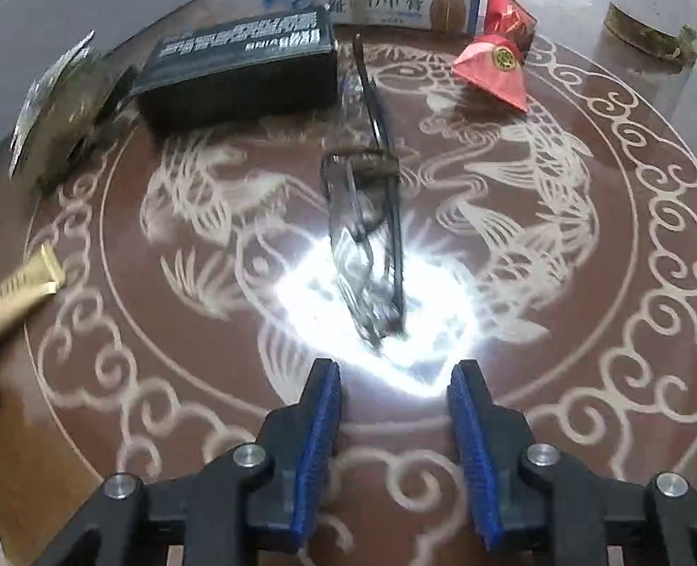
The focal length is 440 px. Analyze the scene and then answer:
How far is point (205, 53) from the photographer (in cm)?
19.0

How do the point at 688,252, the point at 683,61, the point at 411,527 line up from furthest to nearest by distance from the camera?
the point at 683,61 → the point at 688,252 → the point at 411,527

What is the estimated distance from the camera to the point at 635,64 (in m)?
0.220

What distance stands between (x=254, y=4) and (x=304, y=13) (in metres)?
0.139

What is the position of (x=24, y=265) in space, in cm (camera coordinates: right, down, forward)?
(-16.6, -0.6, 17.7)

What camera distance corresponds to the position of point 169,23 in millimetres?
309

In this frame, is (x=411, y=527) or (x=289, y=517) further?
(x=411, y=527)

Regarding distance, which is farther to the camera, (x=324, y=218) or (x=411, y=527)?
(x=324, y=218)

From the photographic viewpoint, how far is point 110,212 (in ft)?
0.615

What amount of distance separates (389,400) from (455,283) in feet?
0.156

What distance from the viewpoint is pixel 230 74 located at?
0.595 feet

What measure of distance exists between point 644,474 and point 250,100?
0.224 metres

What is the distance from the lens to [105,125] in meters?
0.212

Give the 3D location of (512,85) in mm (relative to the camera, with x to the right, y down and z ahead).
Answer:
(80, -98, 190)

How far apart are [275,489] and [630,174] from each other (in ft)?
0.636

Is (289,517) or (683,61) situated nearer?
(289,517)

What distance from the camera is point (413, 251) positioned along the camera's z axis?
6.21 inches

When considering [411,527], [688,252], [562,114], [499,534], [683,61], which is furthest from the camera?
[683,61]

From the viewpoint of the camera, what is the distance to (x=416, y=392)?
0.131 meters

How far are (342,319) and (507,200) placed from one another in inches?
3.24

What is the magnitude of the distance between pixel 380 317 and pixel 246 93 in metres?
0.127

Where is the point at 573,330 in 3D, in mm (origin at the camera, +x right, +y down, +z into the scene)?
(76, 17, 134)

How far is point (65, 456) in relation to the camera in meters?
0.128
